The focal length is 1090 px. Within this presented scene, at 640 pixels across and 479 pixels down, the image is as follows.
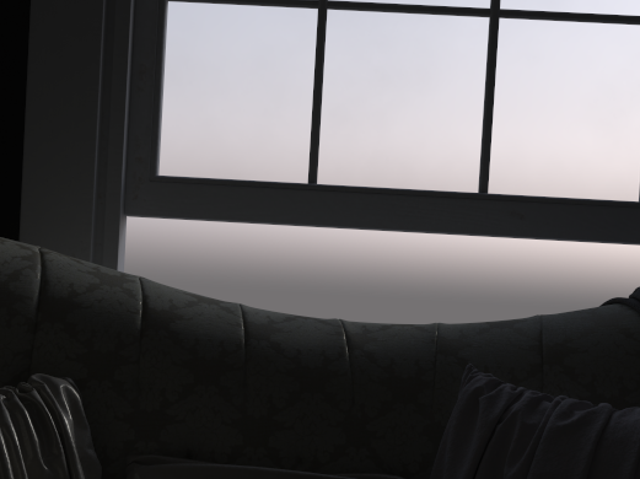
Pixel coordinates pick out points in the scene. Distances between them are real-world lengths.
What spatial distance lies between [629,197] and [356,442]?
1116mm

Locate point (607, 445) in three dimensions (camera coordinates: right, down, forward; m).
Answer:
(0.47, 0.33, 1.77)

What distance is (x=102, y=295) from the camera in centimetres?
214

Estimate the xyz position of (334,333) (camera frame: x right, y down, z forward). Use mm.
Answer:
(30, 191, 2209)

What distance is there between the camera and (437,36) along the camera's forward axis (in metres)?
2.79

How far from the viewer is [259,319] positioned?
2.22m

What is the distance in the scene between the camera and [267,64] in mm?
2779

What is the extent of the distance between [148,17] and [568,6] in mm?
1045

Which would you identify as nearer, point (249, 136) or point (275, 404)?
point (275, 404)

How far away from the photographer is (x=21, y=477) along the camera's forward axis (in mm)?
1745

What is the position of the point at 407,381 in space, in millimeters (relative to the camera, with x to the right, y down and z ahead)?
(170, 277, 2121)

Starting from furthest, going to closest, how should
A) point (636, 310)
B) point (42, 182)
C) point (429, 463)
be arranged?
point (42, 182) → point (636, 310) → point (429, 463)

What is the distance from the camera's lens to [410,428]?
207 cm

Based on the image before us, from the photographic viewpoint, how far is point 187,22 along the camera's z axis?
110 inches

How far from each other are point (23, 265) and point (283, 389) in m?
0.57

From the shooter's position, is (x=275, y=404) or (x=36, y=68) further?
(x=36, y=68)

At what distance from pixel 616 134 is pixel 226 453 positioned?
1.36 m

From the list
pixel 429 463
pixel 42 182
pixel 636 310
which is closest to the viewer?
pixel 429 463

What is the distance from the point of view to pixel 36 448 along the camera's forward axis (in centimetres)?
181

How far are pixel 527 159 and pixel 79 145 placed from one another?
3.64ft

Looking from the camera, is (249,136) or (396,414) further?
(249,136)

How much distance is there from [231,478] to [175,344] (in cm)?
31

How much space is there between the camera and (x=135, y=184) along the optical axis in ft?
8.96
